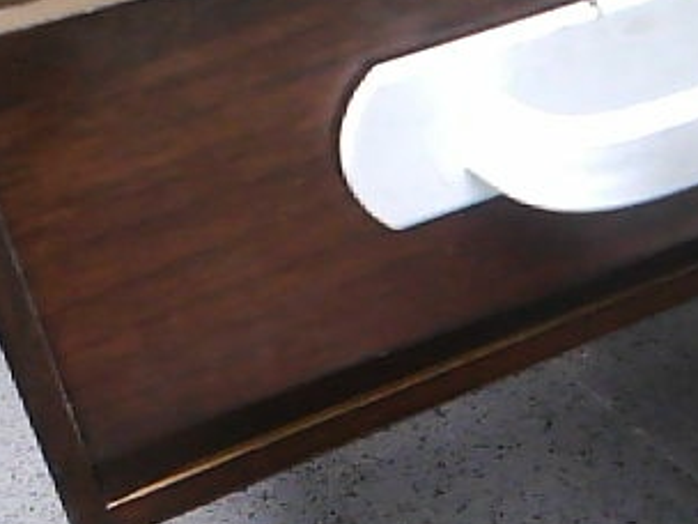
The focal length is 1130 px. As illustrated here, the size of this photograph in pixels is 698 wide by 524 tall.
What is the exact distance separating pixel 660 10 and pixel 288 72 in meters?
0.07

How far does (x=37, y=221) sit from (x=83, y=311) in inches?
0.70

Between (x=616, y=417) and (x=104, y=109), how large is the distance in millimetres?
239

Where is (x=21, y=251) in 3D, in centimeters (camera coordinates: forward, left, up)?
(18.5, 5.3, 0.2)

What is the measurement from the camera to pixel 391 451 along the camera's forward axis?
1.233 ft

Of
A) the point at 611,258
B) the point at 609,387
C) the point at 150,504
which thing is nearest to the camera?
the point at 611,258

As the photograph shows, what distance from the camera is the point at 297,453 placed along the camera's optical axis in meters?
0.38

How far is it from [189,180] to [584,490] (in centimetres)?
19.9

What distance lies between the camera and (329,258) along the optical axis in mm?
208

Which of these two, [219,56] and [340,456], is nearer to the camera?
[219,56]

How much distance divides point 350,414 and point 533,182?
200 mm

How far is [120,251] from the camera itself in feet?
0.63

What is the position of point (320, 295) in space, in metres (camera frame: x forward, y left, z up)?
(0.210, 0.005, -0.006)

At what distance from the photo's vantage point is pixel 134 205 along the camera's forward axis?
0.19 meters

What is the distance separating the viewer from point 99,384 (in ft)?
0.65

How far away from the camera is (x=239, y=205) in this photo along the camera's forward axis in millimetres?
198

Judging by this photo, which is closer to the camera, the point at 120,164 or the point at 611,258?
the point at 120,164

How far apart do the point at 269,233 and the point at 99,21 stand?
0.154 ft

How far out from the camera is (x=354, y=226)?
0.684 ft

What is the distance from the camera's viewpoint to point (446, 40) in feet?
0.67

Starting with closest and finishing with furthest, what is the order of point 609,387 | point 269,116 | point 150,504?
point 269,116 < point 150,504 < point 609,387

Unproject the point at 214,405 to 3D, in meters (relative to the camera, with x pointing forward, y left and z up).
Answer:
(0.210, 0.025, -0.027)
